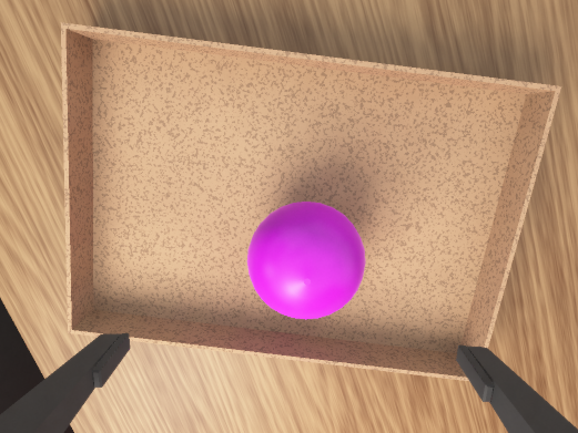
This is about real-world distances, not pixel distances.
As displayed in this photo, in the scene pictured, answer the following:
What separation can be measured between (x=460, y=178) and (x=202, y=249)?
16.9 centimetres

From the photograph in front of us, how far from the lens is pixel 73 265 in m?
0.252

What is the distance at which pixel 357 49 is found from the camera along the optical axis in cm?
24.9

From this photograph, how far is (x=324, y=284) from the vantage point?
20.8cm

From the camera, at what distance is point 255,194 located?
266 mm

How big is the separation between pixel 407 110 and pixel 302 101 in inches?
2.46

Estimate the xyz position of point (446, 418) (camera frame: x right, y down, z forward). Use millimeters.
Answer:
(116, 148, 303)

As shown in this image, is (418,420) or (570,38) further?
(418,420)

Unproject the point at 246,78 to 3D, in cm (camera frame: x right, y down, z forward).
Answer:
(-2.5, -8.1, 25.0)

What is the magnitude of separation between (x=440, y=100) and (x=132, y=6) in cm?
18.6

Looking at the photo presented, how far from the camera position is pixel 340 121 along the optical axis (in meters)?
0.255

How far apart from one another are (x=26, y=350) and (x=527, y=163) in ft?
1.487

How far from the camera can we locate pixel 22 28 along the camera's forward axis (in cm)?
25.0

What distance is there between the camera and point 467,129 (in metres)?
0.254

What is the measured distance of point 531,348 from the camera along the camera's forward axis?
28.9 cm

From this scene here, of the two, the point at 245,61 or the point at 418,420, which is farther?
the point at 418,420

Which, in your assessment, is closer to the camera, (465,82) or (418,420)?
(465,82)

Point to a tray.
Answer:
(266, 144)

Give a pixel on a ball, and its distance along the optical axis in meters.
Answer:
(306, 260), 0.206 meters
